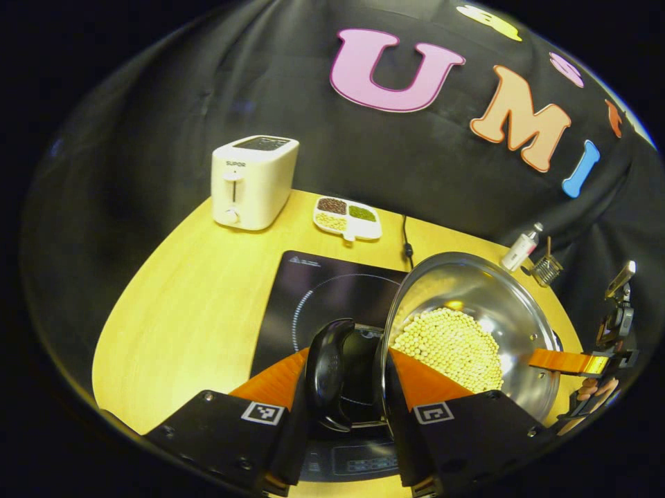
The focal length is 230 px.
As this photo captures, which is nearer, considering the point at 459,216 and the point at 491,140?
the point at 491,140

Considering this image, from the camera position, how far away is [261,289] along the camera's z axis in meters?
0.283

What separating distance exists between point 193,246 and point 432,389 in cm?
36.4

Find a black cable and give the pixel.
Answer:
(406, 245)

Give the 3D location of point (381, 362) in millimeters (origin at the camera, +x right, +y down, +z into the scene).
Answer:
(25, 71, 104)

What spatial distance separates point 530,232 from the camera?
1.408ft

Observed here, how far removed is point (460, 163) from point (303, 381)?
1.973ft

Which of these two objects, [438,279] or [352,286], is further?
[352,286]

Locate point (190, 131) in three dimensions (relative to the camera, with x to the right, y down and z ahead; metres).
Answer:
(-0.371, -0.339, 0.403)

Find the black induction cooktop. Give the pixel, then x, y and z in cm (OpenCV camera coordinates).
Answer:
(315, 294), at (-2.1, 6.1, 25.6)

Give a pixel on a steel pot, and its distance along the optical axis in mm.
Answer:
(495, 304), 213 mm

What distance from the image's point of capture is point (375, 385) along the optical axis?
0.095 m

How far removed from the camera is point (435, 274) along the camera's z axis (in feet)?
0.660

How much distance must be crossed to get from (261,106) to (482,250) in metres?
0.767

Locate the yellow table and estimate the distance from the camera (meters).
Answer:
(183, 311), 0.217 meters

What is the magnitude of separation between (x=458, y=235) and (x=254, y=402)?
69.4 centimetres

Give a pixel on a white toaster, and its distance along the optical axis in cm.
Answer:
(253, 181), 31.1 cm

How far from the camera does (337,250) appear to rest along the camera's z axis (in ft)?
1.334

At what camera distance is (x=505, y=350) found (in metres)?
0.183

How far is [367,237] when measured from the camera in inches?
17.94

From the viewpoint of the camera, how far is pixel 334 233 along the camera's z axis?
1.472ft

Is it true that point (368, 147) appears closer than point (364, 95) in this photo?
No
